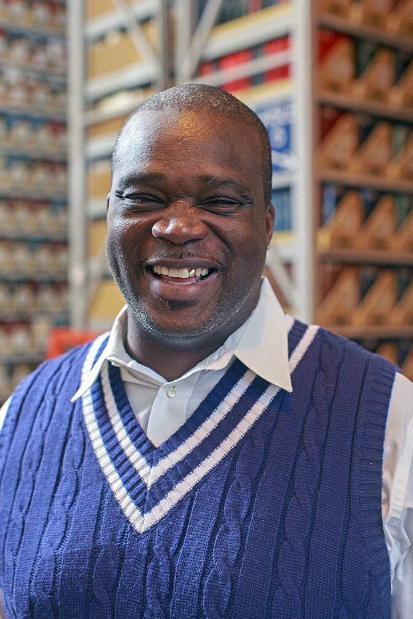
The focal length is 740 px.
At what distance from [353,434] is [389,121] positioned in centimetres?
271

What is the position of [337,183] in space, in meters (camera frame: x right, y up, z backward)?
(0.56, 0.54, -3.17)

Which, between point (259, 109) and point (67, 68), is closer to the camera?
point (259, 109)

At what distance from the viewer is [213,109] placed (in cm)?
110

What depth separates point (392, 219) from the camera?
3499mm

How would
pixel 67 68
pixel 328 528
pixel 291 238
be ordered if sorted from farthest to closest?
pixel 67 68
pixel 291 238
pixel 328 528

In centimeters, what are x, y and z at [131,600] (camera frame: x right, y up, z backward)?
(-11, -42, -105)

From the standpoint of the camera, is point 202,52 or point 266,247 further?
point 202,52

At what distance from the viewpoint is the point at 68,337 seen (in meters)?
3.03

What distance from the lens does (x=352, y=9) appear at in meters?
3.24

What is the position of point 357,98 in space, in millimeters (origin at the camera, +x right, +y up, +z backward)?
(672, 935, -3268)

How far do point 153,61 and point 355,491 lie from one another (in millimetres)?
3219

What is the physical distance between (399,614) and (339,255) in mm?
2252

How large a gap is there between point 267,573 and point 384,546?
0.17 meters

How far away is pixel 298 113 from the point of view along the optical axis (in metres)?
3.01

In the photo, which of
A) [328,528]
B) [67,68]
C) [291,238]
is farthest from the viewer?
[67,68]

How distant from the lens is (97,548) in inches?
42.9

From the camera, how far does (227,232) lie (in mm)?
1074

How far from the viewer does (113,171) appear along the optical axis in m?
1.17

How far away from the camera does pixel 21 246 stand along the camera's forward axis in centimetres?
554

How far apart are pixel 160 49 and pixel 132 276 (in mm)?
2949

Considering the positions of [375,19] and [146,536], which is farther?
[375,19]

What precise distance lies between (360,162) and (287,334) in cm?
225
